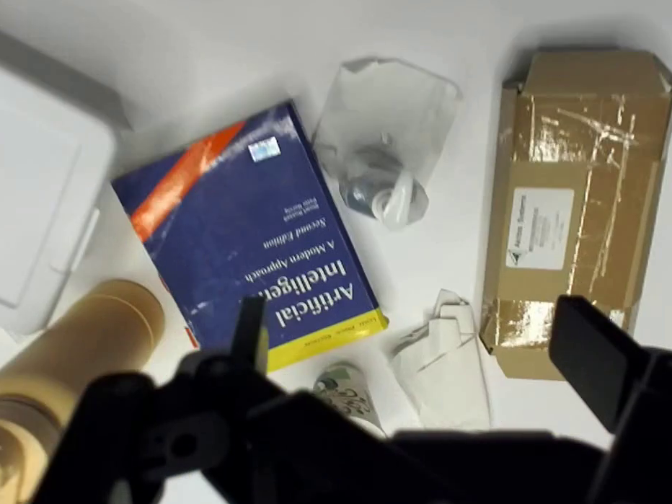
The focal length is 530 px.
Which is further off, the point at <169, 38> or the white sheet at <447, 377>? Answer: The white sheet at <447, 377>
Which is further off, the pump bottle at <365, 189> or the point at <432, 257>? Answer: The point at <432, 257>
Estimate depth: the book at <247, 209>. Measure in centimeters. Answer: Roughly 49.0 centimetres
